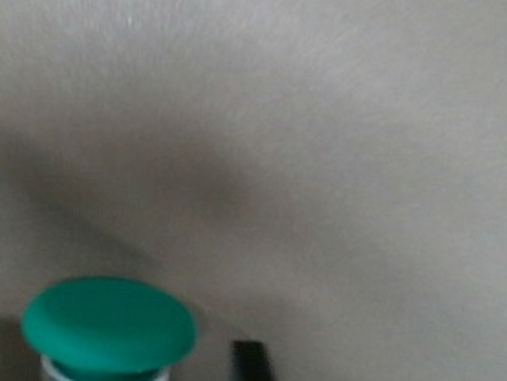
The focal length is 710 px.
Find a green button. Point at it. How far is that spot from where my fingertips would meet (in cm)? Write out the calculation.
Where the fingertips would meet: pixel (111, 380), depth ≈ 16.4 cm
Green button: pixel (110, 330), depth ≈ 15.5 cm
Forward = object depth - fingertip depth = 15.5 - 16.4 = -0.9 cm
Right of the fingertips ≈ 0.0 cm
Down from the fingertips ≈ -1.4 cm
Distance = sqrt(forward^2 + right^2 + down^2) = sqrt((-0.9)^2 + 0.0^2 + (-1.4)^2) = 1.7 cm
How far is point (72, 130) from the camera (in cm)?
17.4
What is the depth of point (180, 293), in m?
0.18
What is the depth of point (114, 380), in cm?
14.9
